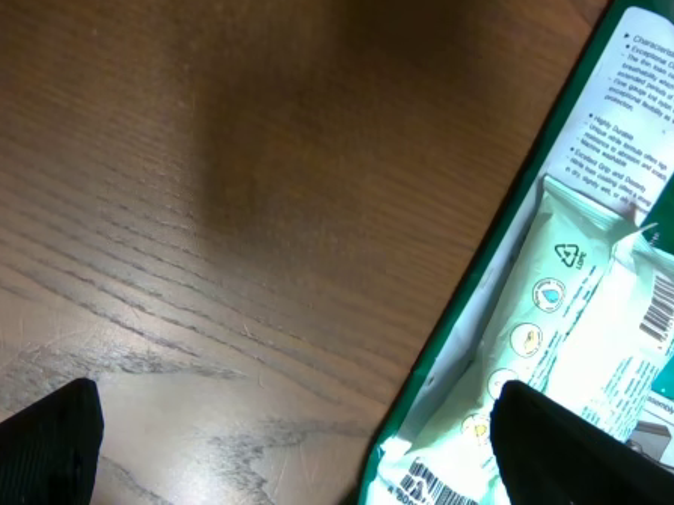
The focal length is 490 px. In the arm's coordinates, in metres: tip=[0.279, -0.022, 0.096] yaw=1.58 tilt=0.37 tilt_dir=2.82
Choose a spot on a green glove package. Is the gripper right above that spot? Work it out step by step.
Green glove package: pixel (653, 151)
Spot straight below the gripper: (256, 289)
Gap right in the image ≈ 0.160 m
Gap up in the image ≈ 0.060 m
Image right, in the arm's axes = (cos(yaw), sin(yaw)) = (cos(1.58), sin(1.58)) = (-0.009, 1.000)
Image up, in the arm's axes = (-sin(yaw), cos(yaw)) = (-1.000, -0.009)
Move = gap right * image right + gap up * image up = 0.160 * (-0.009, 1.000) + 0.060 * (-1.000, -0.009) = (-0.061, 0.159) m
Goal = tip + move = (0.279, -0.022) + (-0.061, 0.159) = (0.218, 0.137) m
Length of the move = sqrt((-0.061)^2 + 0.159^2) = 0.170 m
Lined up (within 0.02 m)? 0.170 >= 0.02, so no
